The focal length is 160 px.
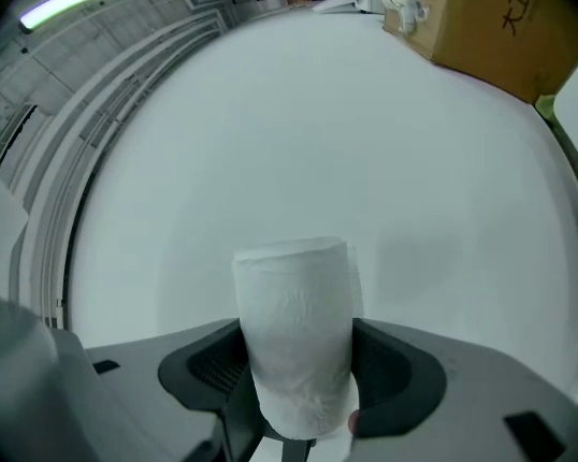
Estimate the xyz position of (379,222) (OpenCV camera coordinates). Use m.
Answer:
(0.120, -0.011, 0.198)

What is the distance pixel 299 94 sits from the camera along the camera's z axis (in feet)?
1.067

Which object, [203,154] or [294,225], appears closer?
[294,225]

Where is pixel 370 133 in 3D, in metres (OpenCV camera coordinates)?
(0.141, -0.172, 0.244)

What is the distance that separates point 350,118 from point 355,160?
109mm

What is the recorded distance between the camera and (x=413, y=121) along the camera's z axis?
231 mm

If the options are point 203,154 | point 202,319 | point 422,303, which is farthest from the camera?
point 203,154

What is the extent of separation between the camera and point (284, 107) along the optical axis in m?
0.318

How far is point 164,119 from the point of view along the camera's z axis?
51.7cm

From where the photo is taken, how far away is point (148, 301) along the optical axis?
26.1 centimetres

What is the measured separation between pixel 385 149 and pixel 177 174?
0.441 m

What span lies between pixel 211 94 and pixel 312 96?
416 millimetres

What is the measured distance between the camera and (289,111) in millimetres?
309

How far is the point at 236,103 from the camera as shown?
0.378 m

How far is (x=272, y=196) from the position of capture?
25.0cm

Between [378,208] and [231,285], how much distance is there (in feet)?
0.767

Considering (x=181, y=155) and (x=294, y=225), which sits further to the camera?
(x=181, y=155)

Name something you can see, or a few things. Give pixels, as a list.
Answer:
- fresh roll (297,306)
